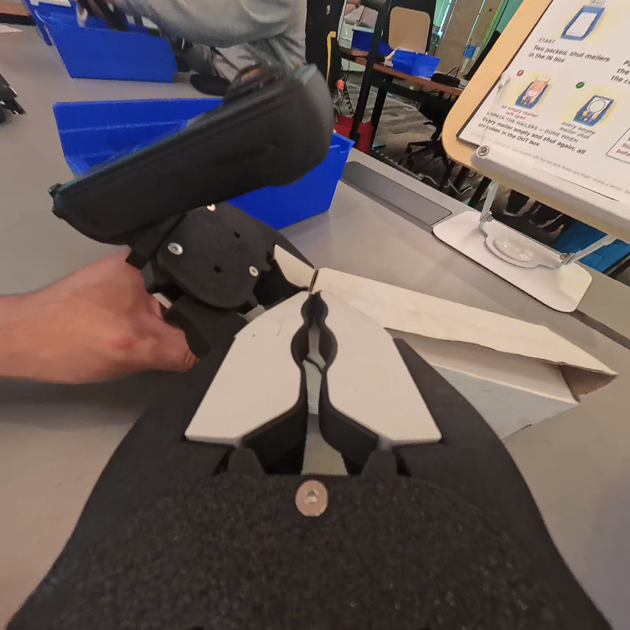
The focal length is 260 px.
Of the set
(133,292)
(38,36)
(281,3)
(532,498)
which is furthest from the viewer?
(38,36)

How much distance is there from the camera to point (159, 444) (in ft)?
0.20

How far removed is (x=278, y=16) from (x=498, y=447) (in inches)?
50.08

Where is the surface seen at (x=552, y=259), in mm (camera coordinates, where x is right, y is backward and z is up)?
(392, -436, 92)

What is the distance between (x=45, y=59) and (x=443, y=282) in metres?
1.30

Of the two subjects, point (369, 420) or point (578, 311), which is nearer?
point (369, 420)

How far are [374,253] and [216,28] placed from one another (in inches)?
37.25

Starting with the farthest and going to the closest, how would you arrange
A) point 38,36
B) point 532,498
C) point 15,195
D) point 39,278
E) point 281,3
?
point 38,36
point 281,3
point 15,195
point 39,278
point 532,498

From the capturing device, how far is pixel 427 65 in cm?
194.1

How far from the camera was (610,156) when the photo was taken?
10.69 inches

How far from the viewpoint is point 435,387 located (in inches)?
3.01

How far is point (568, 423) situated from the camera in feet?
0.81

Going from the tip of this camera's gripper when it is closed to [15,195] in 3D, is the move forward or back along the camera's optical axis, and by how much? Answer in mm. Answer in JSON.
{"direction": "forward", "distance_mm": 195}

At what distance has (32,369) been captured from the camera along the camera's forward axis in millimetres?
134

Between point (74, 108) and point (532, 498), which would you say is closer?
point (532, 498)

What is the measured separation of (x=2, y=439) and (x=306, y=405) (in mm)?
226

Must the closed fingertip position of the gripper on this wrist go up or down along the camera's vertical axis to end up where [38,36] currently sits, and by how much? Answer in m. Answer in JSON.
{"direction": "up", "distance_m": 1.002}

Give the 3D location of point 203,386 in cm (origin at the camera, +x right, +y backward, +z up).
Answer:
(-3.2, -7.6, -2.0)

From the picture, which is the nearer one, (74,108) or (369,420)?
(369,420)

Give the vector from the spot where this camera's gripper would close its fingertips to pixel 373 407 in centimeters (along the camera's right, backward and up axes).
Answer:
(1.6, 7.3, -3.5)

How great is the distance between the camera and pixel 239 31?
0.82 metres

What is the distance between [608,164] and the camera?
27.2cm

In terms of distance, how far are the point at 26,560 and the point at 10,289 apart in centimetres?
22.8

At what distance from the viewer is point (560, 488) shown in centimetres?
20.8

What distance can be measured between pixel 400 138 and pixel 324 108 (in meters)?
3.88

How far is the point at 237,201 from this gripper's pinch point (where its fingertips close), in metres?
0.21

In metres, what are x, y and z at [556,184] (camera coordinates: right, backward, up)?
(0.259, -0.283, 0.140)
